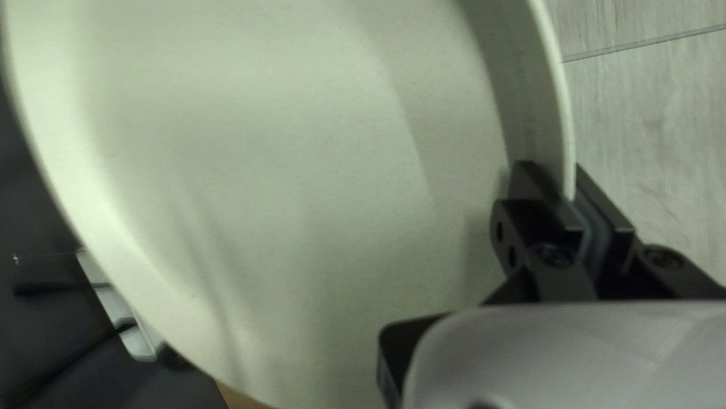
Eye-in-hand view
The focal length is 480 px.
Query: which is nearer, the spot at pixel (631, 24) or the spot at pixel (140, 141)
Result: the spot at pixel (140, 141)
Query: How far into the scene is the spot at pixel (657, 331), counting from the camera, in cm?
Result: 7.7 cm
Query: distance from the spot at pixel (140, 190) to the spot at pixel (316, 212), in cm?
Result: 8.9 cm
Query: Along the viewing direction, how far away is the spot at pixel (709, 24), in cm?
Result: 35.3 cm
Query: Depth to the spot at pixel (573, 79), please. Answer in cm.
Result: 39.7 cm
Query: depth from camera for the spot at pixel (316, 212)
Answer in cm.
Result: 20.1 cm
